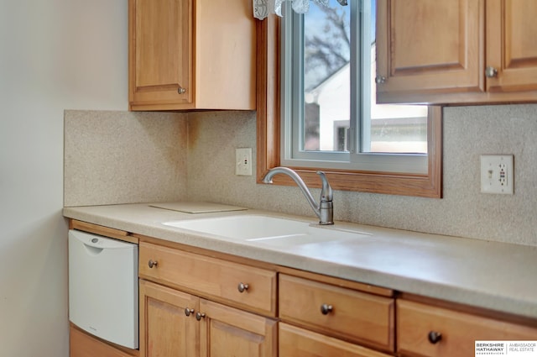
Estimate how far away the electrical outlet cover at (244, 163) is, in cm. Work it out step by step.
Edge pixels: (244, 147), (244, 175)
True size: about 12.5 cm
Size in pixels = 175 - 147 = 28 px
Focal length: about 660 px
Depth = focal length * true size / size in pixels = 660 * 12.5 / 28 = 294.6 cm
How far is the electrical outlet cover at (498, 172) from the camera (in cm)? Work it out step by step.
Edge pixels: (496, 154), (496, 194)
True size: about 11.7 cm
Size in pixels = 194 - 154 = 40 px
Depth = focal length * true size / size in pixels = 660 * 11.7 / 40 = 193.0 cm
